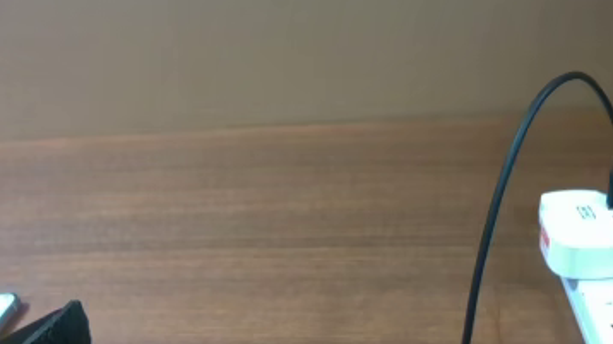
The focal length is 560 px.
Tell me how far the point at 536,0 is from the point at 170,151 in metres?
0.417

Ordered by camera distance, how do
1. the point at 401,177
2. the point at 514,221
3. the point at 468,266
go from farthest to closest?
the point at 401,177 → the point at 514,221 → the point at 468,266

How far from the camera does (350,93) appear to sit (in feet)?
2.031

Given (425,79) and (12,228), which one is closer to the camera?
(12,228)

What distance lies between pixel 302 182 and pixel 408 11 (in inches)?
8.47

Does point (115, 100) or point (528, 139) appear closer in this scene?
point (528, 139)

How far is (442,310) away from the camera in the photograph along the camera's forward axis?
35.0 cm

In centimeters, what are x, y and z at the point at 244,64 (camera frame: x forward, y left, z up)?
(61.6, 6.8, 12.0)

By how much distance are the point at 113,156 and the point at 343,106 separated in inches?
9.98

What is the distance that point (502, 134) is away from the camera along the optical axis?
1.799ft

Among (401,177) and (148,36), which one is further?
(148,36)

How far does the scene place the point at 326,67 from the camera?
0.607 meters

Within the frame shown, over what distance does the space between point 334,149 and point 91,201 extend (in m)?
0.234

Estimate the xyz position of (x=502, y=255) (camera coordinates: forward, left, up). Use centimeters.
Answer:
(38.7, -13.9, -5.9)

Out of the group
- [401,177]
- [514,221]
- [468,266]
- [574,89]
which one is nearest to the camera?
[468,266]

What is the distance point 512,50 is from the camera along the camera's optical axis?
57.2 cm

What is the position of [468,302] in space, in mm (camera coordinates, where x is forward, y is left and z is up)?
(352, -104, -83)

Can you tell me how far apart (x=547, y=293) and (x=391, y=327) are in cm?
10.4

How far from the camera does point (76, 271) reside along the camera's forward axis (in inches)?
17.31

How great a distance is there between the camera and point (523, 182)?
1.524 ft

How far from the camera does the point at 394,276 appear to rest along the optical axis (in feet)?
1.263

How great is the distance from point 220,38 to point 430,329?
1.300ft

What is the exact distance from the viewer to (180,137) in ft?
2.095
